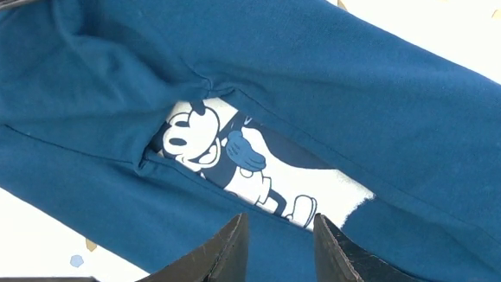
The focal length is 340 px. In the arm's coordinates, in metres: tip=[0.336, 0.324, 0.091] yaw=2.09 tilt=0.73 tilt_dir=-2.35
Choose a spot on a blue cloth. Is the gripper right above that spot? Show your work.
Blue cloth: at (452, 148)
Where the gripper would land: (308, 190)
Offset right in the image ~ 0.082 m
Offset up in the image ~ 0.029 m
Image right, in the arm's axes = (cos(yaw), sin(yaw)) = (cos(2.09), sin(2.09)) = (-0.496, 0.868)
Image up, in the arm's axes = (-sin(yaw), cos(yaw)) = (-0.868, -0.496)
Move = offset right * image right + offset up * image up = 0.082 * (-0.496, 0.868) + 0.029 * (-0.868, -0.496) = (-0.066, 0.057) m
Goal = tip + move = (0.336, 0.324) + (-0.066, 0.057) = (0.270, 0.381) m
Length of the move = sqrt((-0.066)**2 + 0.057**2) = 0.087 m
Lined up (within 0.02 m)? 0.087 >= 0.02, so no
